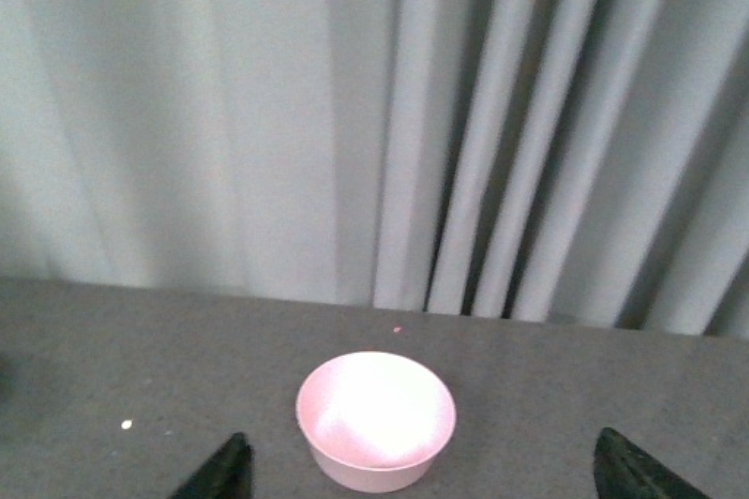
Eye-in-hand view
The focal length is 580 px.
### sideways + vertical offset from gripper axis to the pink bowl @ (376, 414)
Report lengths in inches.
Shift 0.2 in left and 9.9 in down.

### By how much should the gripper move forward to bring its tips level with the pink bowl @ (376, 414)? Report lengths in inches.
12.2 in from the fingertips.

